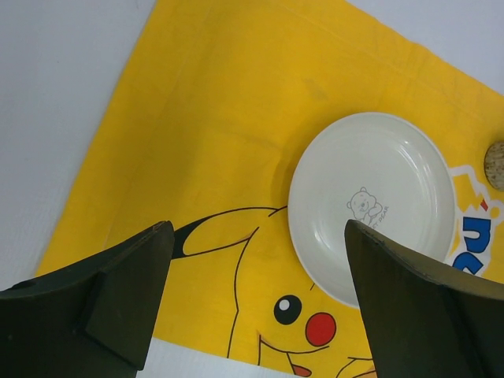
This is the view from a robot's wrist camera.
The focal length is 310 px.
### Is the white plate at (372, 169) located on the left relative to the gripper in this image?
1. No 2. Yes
1

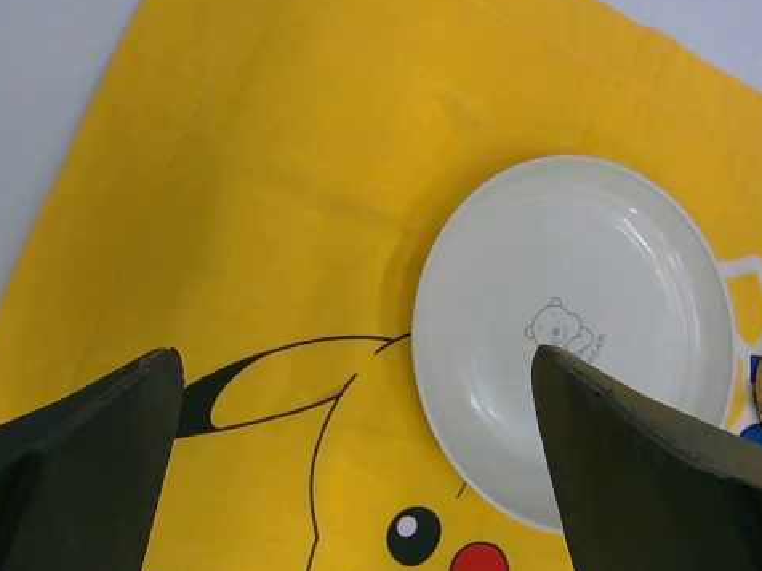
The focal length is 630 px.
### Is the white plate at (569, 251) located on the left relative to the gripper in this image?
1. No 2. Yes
1

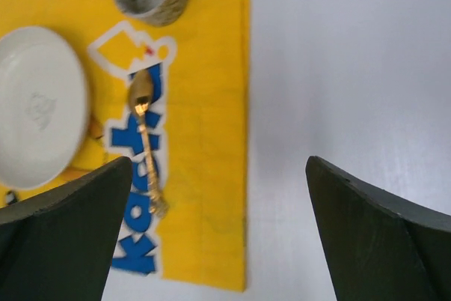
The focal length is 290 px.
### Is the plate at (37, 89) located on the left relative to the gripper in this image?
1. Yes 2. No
1

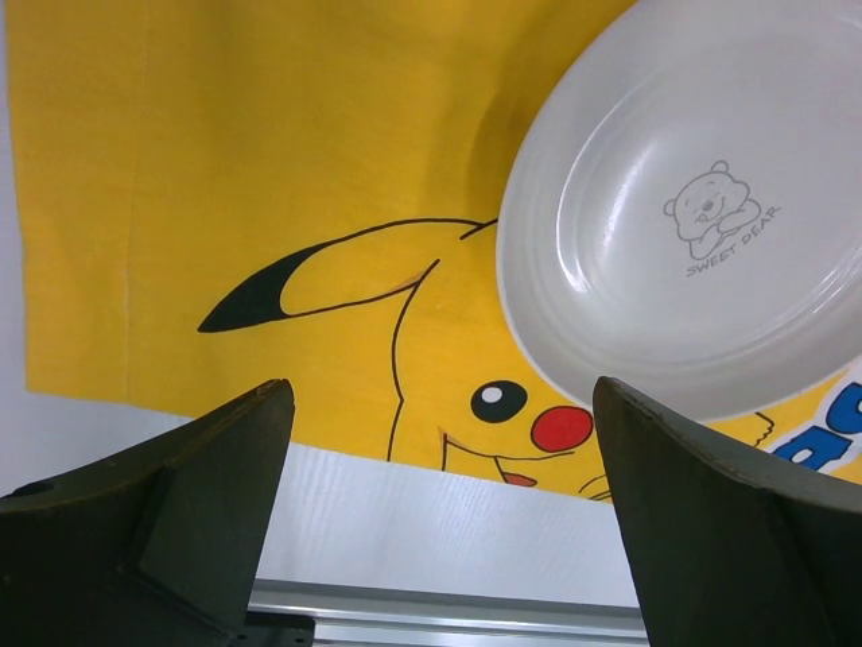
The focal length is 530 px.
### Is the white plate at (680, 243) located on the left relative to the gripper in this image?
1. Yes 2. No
2

